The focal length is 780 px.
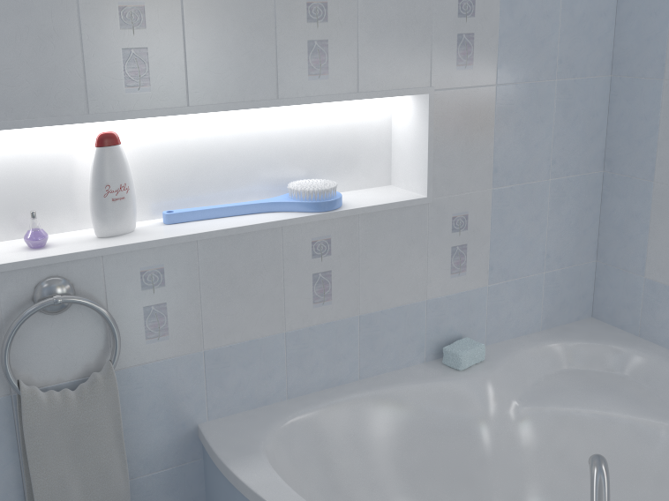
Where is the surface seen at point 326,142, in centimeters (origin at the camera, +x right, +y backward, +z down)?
(-3, -242, -34)

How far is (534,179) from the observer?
2.63m

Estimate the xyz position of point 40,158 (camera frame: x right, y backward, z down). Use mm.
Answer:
(-767, -2005, -240)

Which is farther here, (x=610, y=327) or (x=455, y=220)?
(x=610, y=327)

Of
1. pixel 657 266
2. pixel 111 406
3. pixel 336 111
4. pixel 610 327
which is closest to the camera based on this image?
pixel 111 406

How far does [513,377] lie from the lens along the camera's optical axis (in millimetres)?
2584

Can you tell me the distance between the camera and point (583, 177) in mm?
2747

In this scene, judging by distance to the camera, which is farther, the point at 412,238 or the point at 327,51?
the point at 412,238

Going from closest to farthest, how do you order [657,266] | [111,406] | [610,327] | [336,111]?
1. [111,406]
2. [336,111]
3. [657,266]
4. [610,327]

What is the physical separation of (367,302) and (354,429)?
1.25 feet

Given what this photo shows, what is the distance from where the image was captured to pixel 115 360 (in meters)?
2.00

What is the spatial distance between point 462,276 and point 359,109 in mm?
640

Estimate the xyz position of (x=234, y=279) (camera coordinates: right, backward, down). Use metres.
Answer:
(-0.28, -2.16, 0.08)

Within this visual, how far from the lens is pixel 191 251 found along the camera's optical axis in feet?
6.82

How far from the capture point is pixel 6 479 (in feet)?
6.52

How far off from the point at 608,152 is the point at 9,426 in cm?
210

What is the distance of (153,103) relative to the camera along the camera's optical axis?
1.92m

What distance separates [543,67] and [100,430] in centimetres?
173

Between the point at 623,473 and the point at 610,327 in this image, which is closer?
the point at 623,473

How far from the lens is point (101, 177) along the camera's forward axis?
1.99 m

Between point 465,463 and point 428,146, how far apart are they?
38.3 inches

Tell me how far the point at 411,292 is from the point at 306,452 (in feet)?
1.95

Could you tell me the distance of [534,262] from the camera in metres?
2.73
